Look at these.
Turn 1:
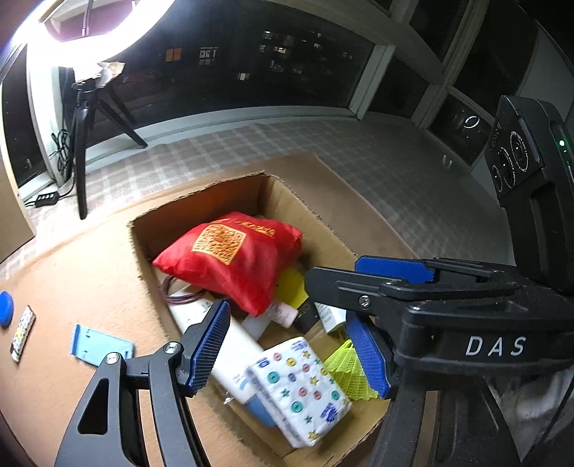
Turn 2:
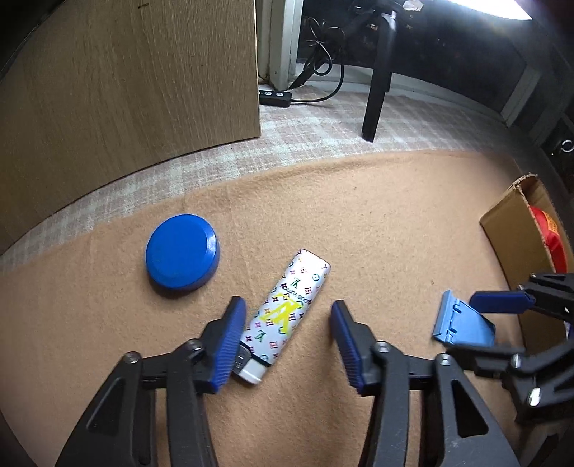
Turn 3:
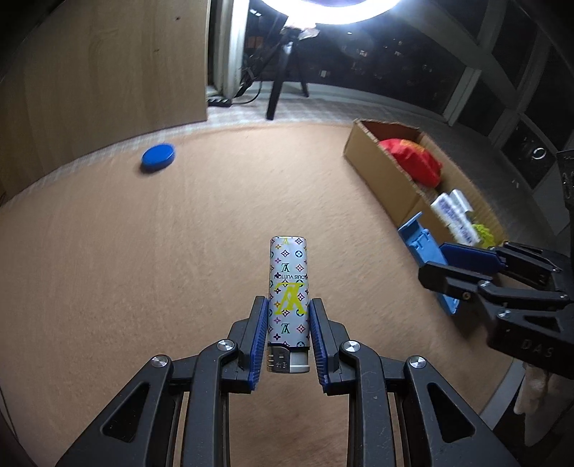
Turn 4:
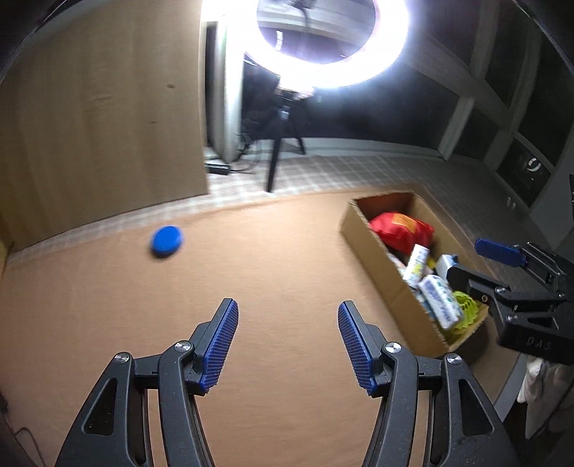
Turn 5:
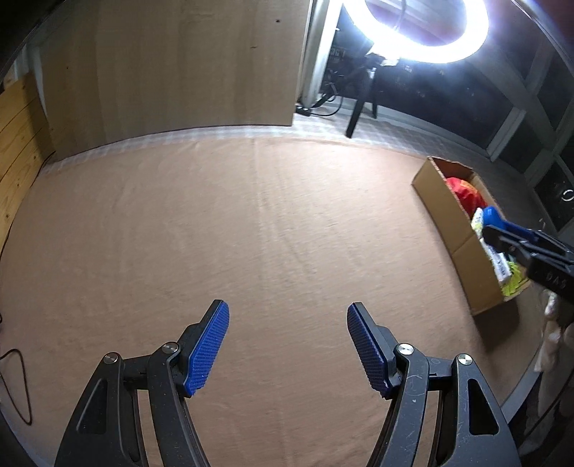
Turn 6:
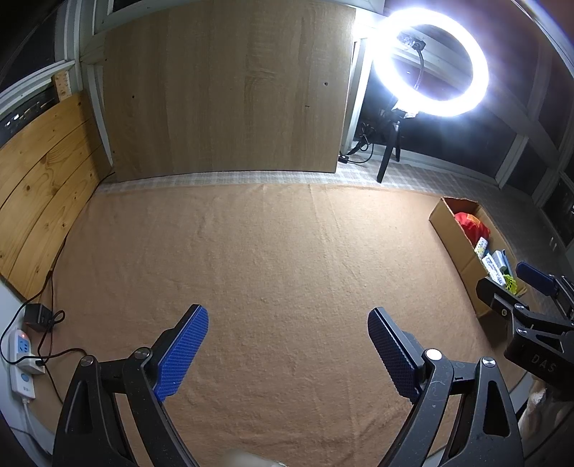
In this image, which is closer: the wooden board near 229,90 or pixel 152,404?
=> pixel 152,404
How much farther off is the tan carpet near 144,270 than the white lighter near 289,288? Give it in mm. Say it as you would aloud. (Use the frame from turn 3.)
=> fifty-five millimetres
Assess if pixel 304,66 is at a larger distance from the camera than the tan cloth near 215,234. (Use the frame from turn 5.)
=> yes
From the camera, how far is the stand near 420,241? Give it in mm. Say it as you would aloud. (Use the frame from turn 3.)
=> one hundred thirty-eight millimetres
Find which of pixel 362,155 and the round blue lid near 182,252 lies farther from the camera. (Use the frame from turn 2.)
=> pixel 362,155
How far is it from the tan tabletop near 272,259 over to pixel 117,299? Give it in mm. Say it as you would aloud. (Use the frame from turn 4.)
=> two hundred thirty-eight millimetres
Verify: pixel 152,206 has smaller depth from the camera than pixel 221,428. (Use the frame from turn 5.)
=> no
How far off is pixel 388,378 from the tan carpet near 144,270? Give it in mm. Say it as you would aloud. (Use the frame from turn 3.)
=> two hundred ten millimetres
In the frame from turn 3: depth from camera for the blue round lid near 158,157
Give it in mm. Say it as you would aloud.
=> two hundred forty-six millimetres
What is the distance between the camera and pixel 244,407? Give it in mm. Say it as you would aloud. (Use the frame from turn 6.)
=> one hundred ninety-four millimetres
